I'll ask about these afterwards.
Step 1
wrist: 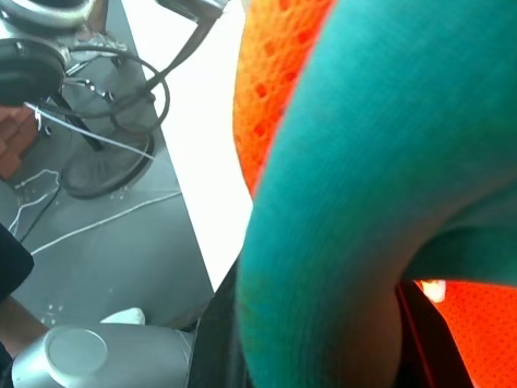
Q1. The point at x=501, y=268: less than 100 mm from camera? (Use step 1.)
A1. yes

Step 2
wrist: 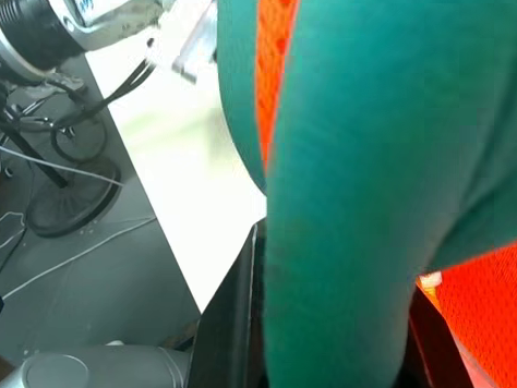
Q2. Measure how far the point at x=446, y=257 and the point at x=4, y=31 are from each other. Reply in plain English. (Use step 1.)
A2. Roughly 292 mm in a straight line.

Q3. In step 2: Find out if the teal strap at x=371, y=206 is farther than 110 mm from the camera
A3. no

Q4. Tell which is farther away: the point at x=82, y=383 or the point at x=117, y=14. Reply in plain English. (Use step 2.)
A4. The farther one is the point at x=82, y=383.

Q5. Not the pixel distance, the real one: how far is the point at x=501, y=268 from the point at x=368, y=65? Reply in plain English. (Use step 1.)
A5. Best guess: 39 mm.

